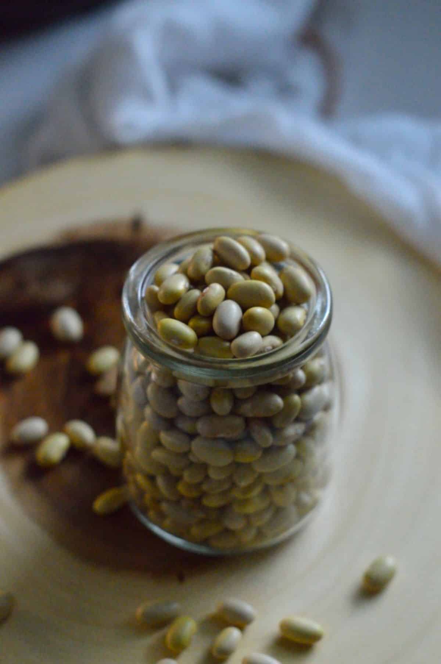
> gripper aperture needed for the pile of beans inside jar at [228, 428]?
Probably around 5.9 centimetres.
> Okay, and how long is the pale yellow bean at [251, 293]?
Around 1.3 centimetres long.
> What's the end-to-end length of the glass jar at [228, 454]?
That's around 9.2 centimetres.
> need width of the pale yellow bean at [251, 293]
About 0.8 centimetres across.
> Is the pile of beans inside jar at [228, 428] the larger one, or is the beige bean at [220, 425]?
The bigger one is the pile of beans inside jar.
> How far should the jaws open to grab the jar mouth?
I'd estimate 5.7 centimetres.
